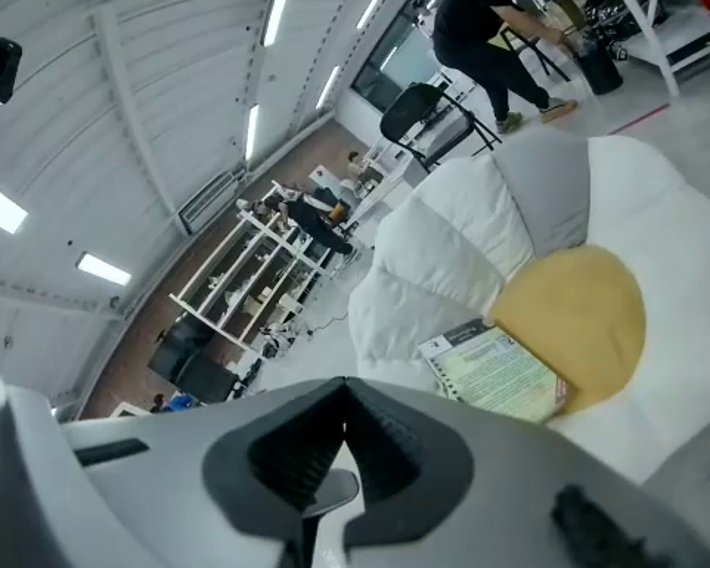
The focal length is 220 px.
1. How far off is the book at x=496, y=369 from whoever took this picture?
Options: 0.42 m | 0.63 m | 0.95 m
0.42 m
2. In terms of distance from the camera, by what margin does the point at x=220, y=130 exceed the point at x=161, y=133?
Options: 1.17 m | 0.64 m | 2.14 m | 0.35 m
1.17 m
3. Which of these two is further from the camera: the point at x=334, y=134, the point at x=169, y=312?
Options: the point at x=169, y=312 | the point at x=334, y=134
the point at x=334, y=134
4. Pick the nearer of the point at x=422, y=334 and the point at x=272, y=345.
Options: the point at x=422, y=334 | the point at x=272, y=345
the point at x=422, y=334
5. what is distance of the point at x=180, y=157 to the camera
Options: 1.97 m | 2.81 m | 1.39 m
2.81 m
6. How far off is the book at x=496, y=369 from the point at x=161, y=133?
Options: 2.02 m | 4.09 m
4.09 m
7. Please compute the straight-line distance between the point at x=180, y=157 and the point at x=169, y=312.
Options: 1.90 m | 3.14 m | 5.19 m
3.14 m
